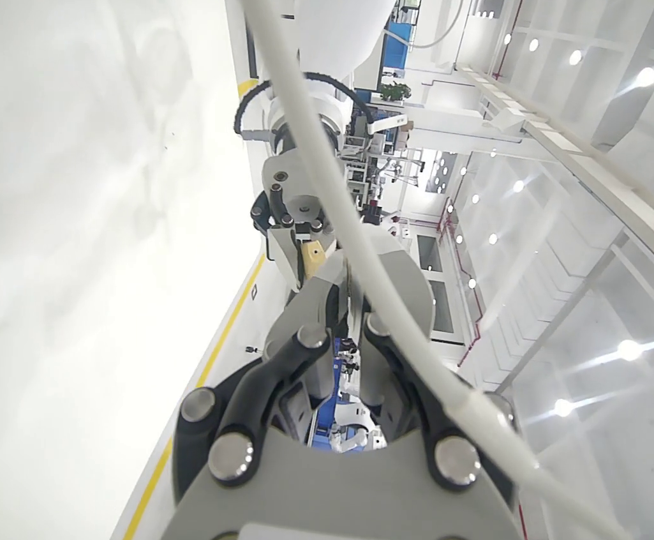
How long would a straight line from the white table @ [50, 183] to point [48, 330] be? 12.8 cm.
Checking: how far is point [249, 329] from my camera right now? 290.0 cm.
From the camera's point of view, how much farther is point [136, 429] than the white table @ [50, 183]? 15.9 cm.
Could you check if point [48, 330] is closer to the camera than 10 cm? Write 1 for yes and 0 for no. 0
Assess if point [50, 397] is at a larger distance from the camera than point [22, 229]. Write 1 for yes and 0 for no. 1
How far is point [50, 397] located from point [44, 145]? 22.1 cm.
